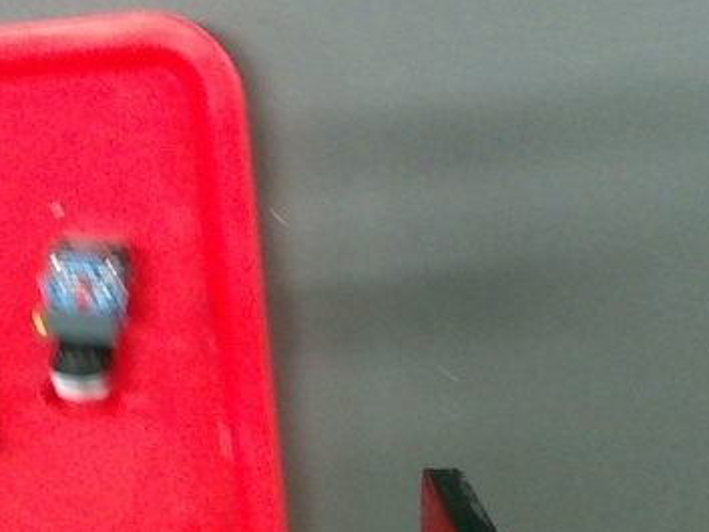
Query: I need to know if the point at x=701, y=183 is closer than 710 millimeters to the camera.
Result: yes
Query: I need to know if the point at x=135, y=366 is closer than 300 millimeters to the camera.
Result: no
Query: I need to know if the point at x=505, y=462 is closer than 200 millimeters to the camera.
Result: no
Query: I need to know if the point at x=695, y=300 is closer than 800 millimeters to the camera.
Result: yes
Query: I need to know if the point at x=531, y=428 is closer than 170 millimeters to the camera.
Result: no
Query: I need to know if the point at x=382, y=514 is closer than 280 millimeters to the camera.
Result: no
